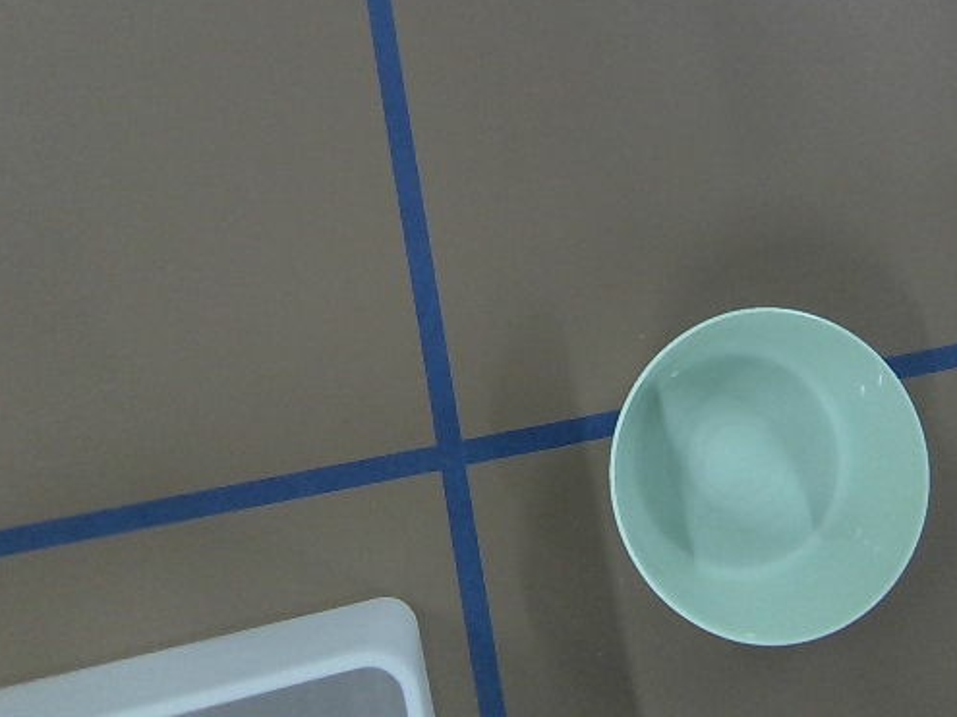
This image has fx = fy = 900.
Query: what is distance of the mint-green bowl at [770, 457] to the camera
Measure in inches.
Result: Roughly 14.7 inches.
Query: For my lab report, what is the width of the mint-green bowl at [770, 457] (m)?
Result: Approximately 0.118 metres.
